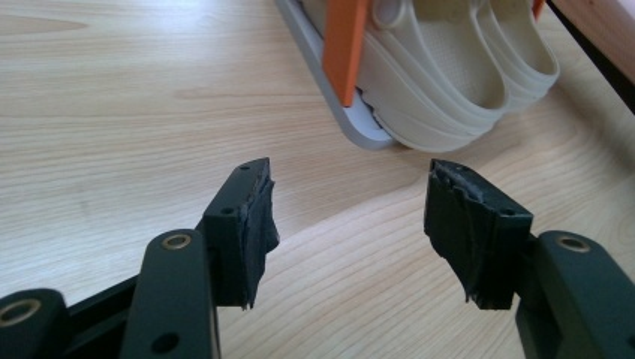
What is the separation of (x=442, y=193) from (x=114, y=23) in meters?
0.211

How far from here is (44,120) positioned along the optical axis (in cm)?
15.5

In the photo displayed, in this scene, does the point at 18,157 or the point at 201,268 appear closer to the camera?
the point at 201,268

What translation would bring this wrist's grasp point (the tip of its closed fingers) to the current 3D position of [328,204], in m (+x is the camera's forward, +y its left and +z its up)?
(0.089, 0.003, -0.009)

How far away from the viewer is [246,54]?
22.7 centimetres

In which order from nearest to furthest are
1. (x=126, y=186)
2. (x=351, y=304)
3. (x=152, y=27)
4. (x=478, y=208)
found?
(x=478, y=208)
(x=126, y=186)
(x=351, y=304)
(x=152, y=27)

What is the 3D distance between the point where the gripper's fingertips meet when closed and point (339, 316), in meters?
0.091

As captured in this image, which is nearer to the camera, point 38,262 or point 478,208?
point 478,208

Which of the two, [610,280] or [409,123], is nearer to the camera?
[610,280]

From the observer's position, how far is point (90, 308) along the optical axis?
6.1 centimetres

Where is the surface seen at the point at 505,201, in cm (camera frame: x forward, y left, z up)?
(7.8, -4.6, -0.5)

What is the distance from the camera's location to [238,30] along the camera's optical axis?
0.234 m

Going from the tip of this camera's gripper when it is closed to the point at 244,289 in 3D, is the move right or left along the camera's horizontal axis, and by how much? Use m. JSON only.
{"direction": "left", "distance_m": 0.028}

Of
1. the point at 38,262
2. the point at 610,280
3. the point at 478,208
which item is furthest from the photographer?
the point at 38,262

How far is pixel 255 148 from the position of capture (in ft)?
0.647

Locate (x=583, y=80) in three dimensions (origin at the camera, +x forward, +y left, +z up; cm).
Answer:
(47.9, -39.9, 14.8)

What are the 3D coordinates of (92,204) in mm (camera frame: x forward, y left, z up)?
(148, 103, -12)

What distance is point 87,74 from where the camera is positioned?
6.83 inches

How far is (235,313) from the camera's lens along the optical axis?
153 millimetres

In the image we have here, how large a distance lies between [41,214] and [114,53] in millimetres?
100

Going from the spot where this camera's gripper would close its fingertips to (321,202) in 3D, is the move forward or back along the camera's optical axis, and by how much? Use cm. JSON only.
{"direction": "forward", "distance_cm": 8.7}

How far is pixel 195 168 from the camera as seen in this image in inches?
6.93

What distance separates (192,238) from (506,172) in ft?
0.995

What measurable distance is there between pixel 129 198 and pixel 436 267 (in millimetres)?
187

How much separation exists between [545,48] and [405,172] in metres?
0.188

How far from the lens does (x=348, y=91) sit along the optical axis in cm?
22.0
